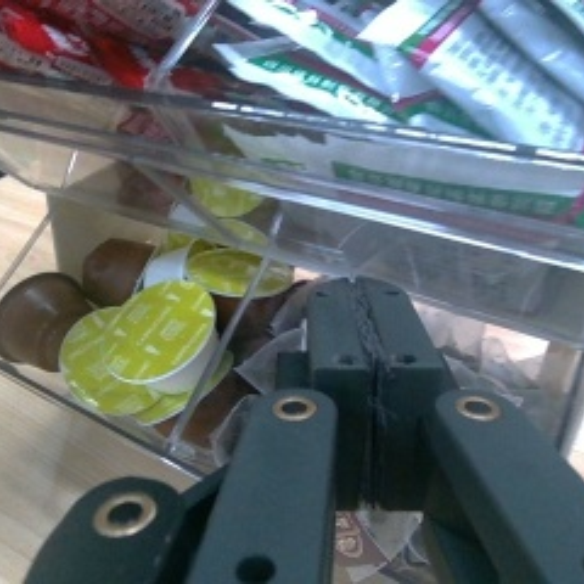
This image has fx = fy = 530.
In reality, the small cup at (42,307) is 3.5 cm wide.
From where the picture was taken, the small cup at (42,307) is about 25.9 cm away.
